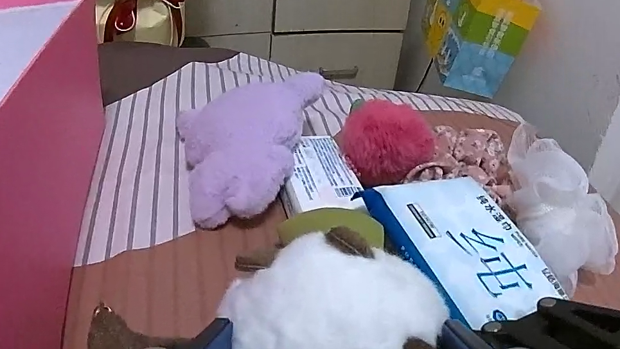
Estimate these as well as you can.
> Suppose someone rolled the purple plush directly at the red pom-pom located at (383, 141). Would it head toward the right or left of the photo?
Right
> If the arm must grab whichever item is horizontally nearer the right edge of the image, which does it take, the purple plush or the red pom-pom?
The red pom-pom
